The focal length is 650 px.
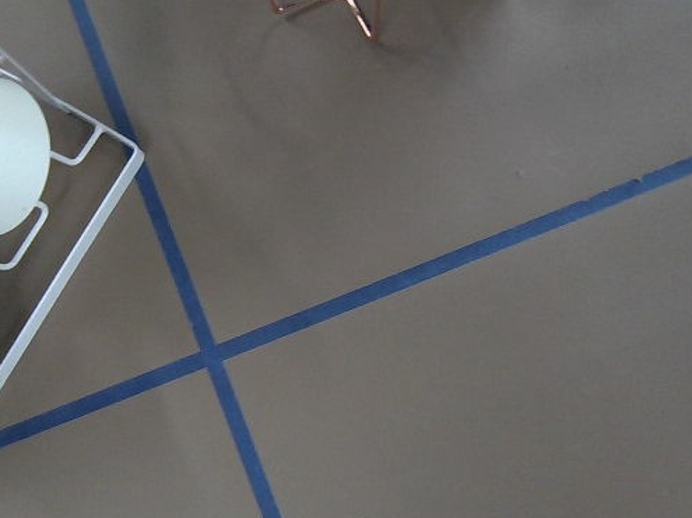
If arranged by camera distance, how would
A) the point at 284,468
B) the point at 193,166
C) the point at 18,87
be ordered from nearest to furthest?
the point at 18,87
the point at 284,468
the point at 193,166

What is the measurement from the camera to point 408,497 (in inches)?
14.10

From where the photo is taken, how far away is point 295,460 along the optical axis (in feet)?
1.19

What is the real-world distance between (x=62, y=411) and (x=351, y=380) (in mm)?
168

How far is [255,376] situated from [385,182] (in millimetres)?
136

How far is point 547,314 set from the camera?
37.3 centimetres

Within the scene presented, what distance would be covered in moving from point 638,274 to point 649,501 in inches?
4.91

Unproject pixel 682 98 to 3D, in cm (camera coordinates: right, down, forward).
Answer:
(19.6, -9.3, 39.2)

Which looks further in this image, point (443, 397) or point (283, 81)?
point (283, 81)

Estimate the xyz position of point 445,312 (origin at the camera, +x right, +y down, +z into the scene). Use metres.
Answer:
(0.056, 0.030, 0.374)

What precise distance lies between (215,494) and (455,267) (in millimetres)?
187

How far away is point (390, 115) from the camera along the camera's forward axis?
0.39m

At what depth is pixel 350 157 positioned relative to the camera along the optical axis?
0.39 m

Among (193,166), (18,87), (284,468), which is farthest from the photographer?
(193,166)

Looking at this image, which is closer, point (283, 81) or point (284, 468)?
point (284, 468)

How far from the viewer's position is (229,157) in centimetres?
38.8

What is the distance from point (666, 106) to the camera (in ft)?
1.28

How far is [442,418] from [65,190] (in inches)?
10.19

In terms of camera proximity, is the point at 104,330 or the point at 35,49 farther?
the point at 35,49

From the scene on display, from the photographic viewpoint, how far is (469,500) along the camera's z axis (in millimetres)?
358

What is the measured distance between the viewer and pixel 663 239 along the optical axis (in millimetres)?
379

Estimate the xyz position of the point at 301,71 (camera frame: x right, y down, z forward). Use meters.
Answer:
(-0.027, -0.113, 0.396)

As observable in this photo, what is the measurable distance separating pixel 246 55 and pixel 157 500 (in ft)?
0.88
